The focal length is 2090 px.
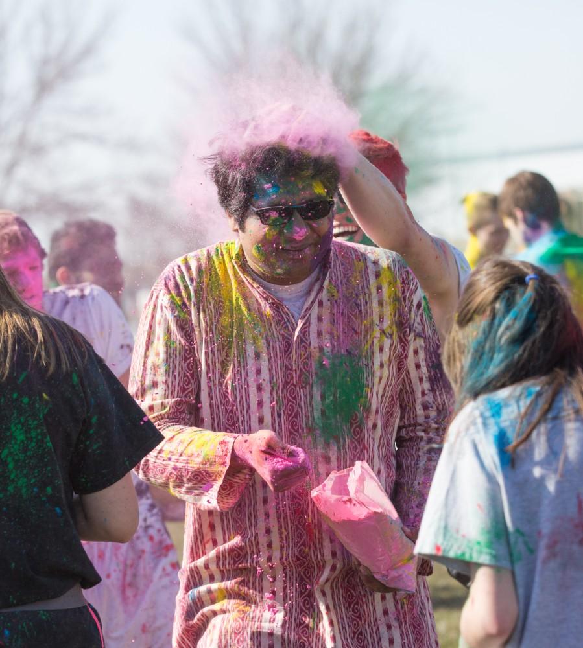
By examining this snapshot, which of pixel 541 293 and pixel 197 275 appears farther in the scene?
pixel 197 275

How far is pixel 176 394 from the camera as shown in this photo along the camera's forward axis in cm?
524

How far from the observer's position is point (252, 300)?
17.6ft

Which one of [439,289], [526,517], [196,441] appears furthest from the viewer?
[439,289]

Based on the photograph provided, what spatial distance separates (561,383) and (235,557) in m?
1.44

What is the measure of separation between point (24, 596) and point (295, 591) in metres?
1.16

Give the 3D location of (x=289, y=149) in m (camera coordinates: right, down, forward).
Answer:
(0.00, -0.44, 5.25)

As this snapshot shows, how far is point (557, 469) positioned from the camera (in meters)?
3.76

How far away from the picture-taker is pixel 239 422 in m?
5.21

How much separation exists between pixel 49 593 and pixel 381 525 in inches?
39.6

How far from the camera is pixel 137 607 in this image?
8555 mm

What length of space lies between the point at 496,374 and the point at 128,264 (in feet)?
16.3

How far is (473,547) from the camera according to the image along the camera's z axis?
375cm

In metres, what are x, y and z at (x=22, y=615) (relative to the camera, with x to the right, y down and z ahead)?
(-0.52, 0.56, 4.00)

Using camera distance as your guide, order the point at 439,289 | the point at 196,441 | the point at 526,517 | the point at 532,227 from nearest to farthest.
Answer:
1. the point at 526,517
2. the point at 196,441
3. the point at 439,289
4. the point at 532,227

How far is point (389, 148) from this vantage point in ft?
23.4

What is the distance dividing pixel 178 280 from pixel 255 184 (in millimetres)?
345

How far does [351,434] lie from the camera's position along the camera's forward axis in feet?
17.2

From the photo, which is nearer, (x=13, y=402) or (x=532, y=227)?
(x=13, y=402)

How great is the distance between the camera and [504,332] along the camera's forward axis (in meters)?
4.02

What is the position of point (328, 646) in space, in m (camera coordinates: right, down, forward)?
(0.09, 0.76, 4.90)

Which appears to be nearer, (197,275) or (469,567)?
(469,567)

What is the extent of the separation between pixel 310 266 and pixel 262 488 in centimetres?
63
